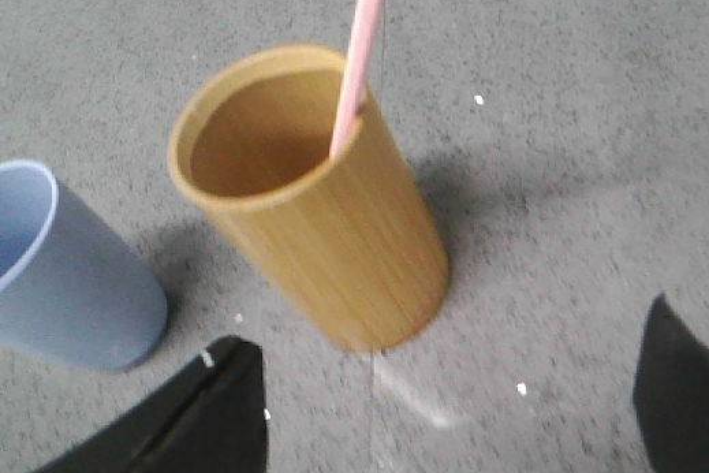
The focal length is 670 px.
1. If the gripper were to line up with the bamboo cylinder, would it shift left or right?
left
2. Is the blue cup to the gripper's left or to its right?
left
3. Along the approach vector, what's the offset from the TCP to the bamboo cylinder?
0.139m
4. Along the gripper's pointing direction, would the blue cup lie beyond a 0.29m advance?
nope
